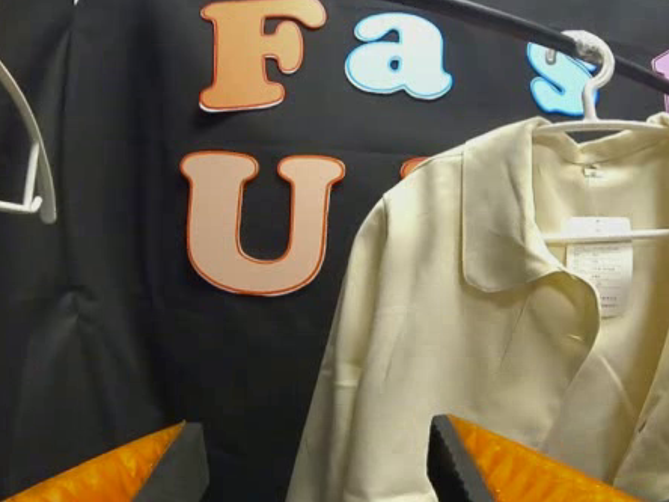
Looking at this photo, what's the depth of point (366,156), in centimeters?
Around 102 cm
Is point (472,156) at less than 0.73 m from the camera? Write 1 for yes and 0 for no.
1
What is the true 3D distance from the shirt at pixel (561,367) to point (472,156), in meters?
Around 0.21 m
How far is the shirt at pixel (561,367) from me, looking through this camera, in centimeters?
Around 35 cm
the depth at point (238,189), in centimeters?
Around 101 cm
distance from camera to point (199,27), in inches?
Around 39 in
